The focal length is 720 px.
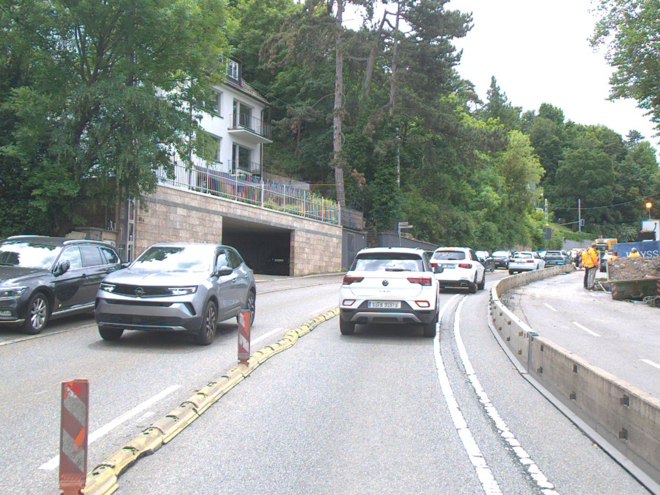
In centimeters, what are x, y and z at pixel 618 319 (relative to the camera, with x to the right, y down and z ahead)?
(691, 166, 1718)

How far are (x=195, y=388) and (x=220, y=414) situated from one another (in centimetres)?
125

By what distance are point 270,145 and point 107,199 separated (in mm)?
38955

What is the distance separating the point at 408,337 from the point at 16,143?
554 inches

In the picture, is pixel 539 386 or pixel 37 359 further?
pixel 37 359

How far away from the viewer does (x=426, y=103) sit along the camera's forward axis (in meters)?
50.6

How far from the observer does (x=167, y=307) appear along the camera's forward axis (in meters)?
11.3

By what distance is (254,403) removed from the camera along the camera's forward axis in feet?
23.8

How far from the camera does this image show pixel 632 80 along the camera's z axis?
2356cm

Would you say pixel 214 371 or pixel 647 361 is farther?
pixel 647 361

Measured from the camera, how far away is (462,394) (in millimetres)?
7880

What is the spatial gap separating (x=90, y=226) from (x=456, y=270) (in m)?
12.8

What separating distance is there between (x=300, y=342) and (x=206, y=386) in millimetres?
4062

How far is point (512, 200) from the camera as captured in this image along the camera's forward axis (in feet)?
255

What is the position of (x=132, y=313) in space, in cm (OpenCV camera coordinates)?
(-311, 99, 1152)

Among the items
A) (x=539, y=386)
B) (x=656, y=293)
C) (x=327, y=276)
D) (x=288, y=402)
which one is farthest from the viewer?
(x=327, y=276)

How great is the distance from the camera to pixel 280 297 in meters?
22.5

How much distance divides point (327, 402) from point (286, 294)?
644 inches

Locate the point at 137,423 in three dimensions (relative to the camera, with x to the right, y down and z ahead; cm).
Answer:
(-165, 144, 626)

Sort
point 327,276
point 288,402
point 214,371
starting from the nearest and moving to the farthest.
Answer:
point 288,402 → point 214,371 → point 327,276

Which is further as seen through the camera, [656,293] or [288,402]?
[656,293]

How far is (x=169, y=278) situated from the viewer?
11432mm

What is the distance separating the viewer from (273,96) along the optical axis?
2228 inches
